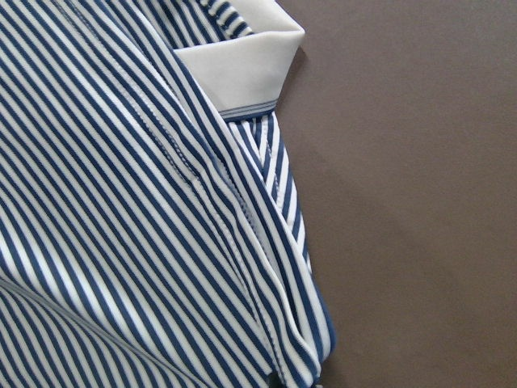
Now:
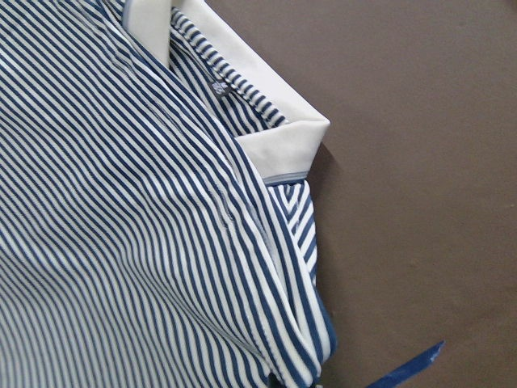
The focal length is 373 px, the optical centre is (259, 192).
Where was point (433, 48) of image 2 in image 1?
out of view
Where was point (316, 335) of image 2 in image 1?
moved
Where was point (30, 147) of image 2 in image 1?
out of view
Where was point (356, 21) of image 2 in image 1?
out of view
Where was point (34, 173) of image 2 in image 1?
out of view
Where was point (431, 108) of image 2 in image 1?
out of view
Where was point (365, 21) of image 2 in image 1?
out of view
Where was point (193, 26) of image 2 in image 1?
out of view
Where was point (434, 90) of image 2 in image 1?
out of view
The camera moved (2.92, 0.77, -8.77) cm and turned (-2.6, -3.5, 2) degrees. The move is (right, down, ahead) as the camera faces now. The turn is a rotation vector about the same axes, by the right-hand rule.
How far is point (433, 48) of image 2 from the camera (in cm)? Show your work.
In image 1: out of view, so can't triangulate
Depth ≈ 26.1 cm
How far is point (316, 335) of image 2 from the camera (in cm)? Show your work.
In image 1: it moved, so can't triangulate
Depth ≈ 20.9 cm
